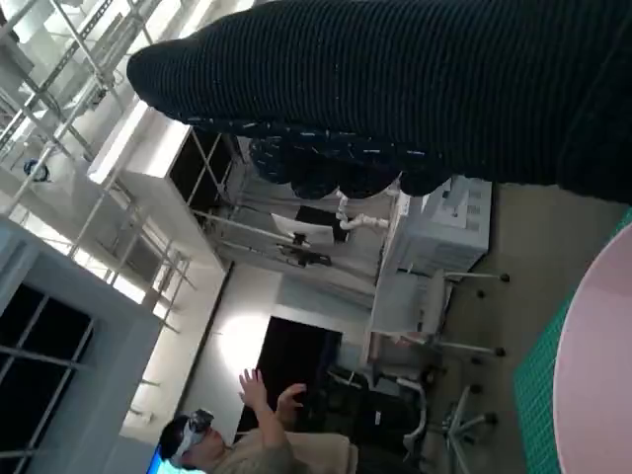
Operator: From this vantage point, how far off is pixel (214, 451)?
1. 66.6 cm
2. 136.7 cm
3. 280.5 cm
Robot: 2.
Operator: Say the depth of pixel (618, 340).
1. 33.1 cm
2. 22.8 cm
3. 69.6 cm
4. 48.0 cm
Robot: 2.
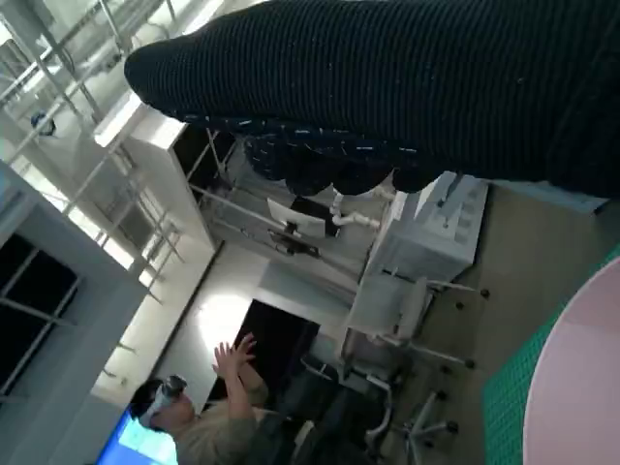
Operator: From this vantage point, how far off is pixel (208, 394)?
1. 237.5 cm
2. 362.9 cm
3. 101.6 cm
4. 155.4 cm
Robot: 2.
